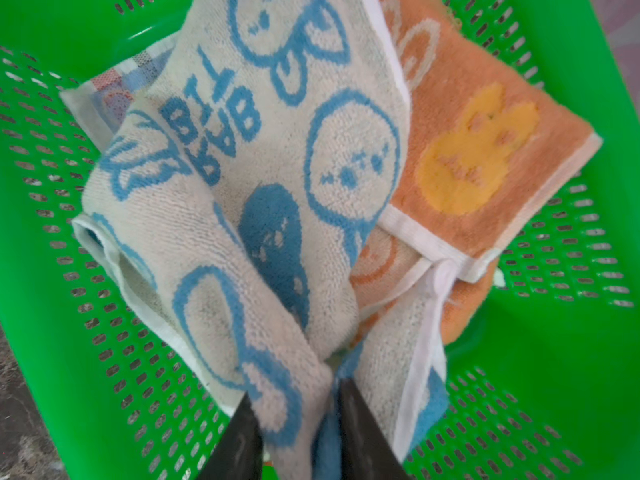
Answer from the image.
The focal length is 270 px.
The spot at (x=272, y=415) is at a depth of 70 mm.
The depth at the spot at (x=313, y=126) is 114 mm.
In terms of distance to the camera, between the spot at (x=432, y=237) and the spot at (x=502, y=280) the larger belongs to the spot at (x=502, y=280).
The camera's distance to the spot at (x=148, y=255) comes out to 94 mm.
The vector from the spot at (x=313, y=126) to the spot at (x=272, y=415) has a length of 99 mm.
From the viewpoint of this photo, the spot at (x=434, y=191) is 142 mm away.
